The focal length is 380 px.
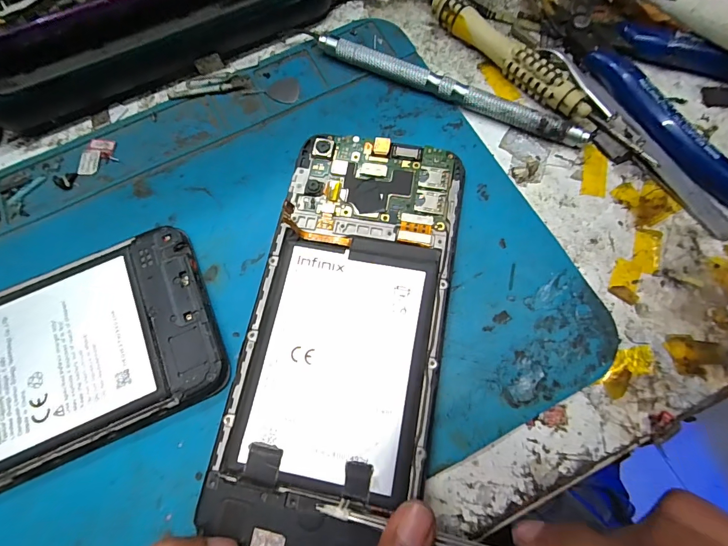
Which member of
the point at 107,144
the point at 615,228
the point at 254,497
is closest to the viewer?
the point at 254,497

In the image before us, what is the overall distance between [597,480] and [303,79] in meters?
0.464

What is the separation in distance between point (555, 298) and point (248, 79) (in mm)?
172

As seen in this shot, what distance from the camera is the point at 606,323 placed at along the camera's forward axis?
0.140 meters

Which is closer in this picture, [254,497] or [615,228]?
[254,497]

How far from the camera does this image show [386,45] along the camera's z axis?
0.614 ft

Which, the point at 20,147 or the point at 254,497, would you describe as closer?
the point at 254,497

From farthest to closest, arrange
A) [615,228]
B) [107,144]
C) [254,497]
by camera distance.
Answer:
[107,144]
[615,228]
[254,497]

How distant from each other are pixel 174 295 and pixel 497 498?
13.8 centimetres

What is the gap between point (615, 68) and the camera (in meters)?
0.163

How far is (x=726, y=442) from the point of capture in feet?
2.918

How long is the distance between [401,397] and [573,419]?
62 millimetres

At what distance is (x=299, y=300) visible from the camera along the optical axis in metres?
0.143

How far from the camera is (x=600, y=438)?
0.427 ft

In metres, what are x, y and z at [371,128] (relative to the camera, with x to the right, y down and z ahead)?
(0.003, -0.067, 0.174)

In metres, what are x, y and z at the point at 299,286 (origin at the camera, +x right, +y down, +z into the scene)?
(-0.024, 0.005, 0.144)

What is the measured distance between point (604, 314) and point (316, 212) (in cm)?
11.9

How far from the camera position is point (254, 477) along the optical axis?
0.126 metres

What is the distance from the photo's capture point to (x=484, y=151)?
168 mm

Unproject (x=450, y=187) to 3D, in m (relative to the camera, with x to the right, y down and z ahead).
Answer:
(0.036, -0.036, 0.156)

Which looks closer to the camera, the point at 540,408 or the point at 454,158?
the point at 540,408

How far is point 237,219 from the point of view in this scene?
16.6 centimetres

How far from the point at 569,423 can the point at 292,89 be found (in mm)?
185
